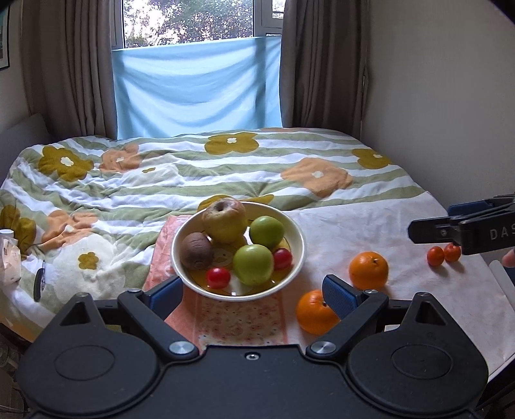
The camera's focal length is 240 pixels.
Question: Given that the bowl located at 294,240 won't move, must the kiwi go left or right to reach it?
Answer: right

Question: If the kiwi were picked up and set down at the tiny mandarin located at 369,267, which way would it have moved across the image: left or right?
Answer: right

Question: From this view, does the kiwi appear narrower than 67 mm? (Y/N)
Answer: Y

